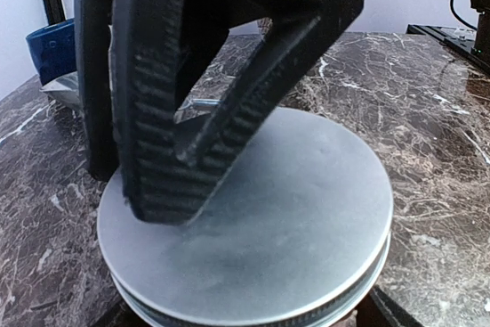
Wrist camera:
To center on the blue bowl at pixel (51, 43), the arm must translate left.
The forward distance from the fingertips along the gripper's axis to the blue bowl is 27.0 centimeters.
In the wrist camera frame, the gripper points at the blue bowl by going up.
